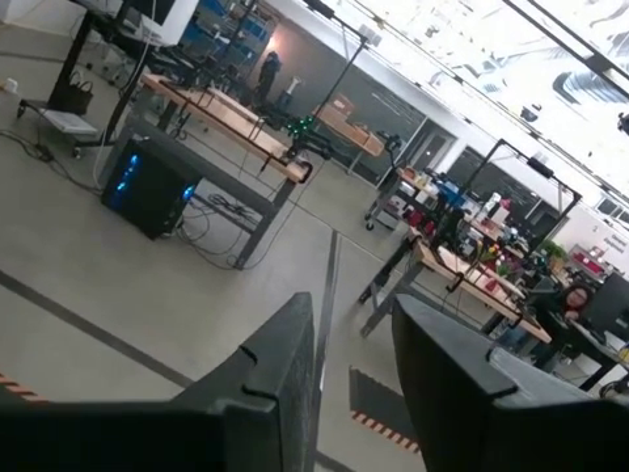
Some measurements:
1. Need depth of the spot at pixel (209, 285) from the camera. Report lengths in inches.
107.5
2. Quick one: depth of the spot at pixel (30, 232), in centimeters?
216.2
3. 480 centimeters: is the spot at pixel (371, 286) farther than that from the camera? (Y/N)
N
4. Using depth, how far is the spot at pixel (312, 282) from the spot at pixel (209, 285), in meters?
1.171
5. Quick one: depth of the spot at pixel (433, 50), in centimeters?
436.4
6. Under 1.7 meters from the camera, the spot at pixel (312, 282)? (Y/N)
N
